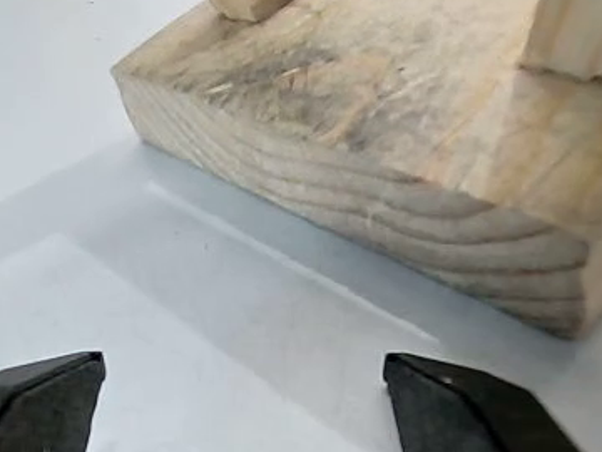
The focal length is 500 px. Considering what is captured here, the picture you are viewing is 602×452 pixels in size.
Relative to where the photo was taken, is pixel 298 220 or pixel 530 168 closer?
pixel 530 168

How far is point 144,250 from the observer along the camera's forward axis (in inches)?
5.61

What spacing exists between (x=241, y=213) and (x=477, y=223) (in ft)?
0.219

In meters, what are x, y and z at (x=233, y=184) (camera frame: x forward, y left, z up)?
(0.156, 0.021, 0.012)

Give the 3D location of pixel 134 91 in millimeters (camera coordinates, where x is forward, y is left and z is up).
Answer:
(169, 54, 43)

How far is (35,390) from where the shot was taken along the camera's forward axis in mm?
66

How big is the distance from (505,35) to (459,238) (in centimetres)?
5.2

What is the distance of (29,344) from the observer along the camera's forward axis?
0.124 m

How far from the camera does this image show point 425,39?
138 millimetres

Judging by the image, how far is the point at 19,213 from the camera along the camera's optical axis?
0.165 m

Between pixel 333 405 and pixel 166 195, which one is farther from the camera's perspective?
pixel 166 195

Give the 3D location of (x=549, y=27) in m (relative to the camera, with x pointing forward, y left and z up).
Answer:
(0.114, -0.047, 0.037)

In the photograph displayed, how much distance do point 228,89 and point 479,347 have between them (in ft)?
0.305

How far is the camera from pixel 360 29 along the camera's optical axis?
0.491 ft

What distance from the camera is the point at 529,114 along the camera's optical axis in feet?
0.362

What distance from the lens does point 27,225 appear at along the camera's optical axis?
0.526ft

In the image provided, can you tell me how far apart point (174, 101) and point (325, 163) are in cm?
5.8

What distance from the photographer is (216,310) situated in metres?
0.122

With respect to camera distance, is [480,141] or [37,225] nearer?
[480,141]

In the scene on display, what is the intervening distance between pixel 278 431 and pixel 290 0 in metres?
0.133

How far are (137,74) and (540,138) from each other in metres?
0.117
